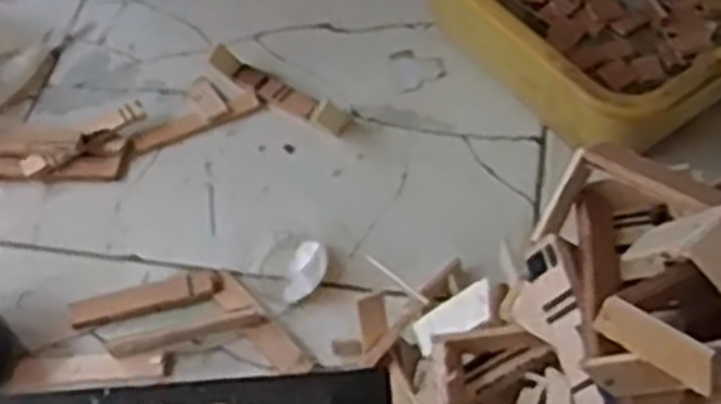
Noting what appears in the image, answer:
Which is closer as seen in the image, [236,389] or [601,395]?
[601,395]

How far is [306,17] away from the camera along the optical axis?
2.559ft

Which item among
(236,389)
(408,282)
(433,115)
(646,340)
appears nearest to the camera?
(646,340)

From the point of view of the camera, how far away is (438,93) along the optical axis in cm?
72.6

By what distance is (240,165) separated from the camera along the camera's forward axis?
704 mm

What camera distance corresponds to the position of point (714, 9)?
0.72 metres

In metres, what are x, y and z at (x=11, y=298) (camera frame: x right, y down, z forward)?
(-0.241, 0.066, 0.663)

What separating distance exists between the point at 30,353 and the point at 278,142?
22.5 centimetres

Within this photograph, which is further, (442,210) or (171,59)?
(171,59)

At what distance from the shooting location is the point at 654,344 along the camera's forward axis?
0.35m

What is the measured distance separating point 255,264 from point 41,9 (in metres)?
0.32

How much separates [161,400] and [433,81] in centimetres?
35.6

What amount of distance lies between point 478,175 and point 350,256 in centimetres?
10.8

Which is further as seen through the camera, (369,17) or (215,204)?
(369,17)

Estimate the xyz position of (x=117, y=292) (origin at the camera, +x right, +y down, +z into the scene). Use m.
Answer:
(-0.163, 0.060, 0.645)

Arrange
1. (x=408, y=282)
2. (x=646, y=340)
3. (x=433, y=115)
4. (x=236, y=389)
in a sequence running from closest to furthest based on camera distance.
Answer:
(x=646, y=340) < (x=236, y=389) < (x=408, y=282) < (x=433, y=115)

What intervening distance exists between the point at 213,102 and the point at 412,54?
0.523 feet

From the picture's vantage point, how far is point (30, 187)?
699mm

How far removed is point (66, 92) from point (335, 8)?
226 millimetres

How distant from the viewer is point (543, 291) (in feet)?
1.32

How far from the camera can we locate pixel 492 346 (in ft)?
1.52

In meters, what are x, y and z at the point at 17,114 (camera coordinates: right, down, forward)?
(-0.271, -0.069, 0.749)

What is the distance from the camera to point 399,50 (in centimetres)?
75.3
